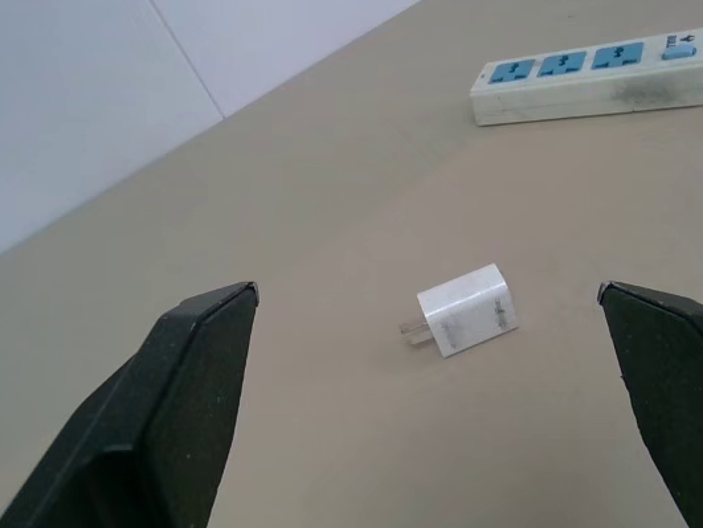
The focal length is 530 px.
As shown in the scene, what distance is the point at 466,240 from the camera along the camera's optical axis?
0.332 meters

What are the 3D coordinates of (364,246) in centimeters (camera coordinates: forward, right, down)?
(37.0, 1.0, -1.2)

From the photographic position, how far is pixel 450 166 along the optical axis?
15.81 inches

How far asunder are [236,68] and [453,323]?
0.552 metres

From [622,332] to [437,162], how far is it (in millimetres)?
333

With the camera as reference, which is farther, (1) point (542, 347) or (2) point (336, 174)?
(2) point (336, 174)

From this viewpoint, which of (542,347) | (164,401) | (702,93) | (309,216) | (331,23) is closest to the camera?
(164,401)

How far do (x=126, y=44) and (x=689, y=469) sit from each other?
0.688 metres

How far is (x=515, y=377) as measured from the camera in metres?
0.247

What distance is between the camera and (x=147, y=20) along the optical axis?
61.5 cm

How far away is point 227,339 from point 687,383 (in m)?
0.070

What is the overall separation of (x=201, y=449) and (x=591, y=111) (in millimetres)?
378

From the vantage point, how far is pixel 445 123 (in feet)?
1.476

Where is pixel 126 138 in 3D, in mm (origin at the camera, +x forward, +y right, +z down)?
(660, -279, -157)

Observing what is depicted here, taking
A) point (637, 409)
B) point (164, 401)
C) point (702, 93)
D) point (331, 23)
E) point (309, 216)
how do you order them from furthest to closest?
point (331, 23), point (309, 216), point (702, 93), point (637, 409), point (164, 401)

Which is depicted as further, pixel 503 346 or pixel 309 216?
pixel 309 216

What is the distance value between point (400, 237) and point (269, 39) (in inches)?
17.61

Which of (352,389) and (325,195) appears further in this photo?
(325,195)

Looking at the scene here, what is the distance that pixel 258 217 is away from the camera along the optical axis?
0.460m

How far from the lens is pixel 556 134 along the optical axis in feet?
1.229

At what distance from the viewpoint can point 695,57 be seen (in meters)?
0.317

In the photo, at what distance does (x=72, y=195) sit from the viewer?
660mm

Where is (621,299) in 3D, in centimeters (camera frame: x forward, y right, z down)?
(9.3, 5.0, 0.7)
